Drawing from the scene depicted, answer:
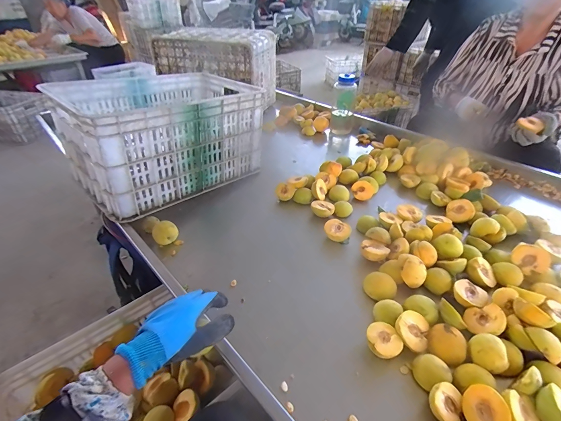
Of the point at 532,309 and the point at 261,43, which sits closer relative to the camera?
the point at 532,309

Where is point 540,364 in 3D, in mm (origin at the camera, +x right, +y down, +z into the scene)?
(437, 259, 503)

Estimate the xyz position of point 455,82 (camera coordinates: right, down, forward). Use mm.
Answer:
(761, -556, 1304)

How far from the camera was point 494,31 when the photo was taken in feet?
3.838

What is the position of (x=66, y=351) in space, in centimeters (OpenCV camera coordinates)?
(-48.9, 32.1, 68.2)

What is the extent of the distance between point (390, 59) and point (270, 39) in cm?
124.2

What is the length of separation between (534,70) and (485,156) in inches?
16.01

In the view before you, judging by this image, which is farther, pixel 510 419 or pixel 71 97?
pixel 71 97

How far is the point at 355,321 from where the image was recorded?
2.021 feet

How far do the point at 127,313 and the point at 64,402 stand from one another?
43.6 cm

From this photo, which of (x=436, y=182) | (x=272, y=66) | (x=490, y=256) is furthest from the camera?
(x=272, y=66)

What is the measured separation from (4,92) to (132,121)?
6.500ft

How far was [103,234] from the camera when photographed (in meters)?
0.898

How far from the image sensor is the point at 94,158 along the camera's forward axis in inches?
26.57

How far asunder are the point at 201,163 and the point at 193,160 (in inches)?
1.16

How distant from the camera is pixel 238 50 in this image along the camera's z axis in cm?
122.9

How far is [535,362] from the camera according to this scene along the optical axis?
0.508 metres

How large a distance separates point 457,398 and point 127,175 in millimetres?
762

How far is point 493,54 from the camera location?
1178mm

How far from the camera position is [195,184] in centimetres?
87.6

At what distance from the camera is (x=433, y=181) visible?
94.2 cm

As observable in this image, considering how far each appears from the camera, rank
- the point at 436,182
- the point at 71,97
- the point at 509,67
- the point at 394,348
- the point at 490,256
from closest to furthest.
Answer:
the point at 394,348, the point at 490,256, the point at 71,97, the point at 436,182, the point at 509,67

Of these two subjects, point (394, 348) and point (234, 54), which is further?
point (234, 54)
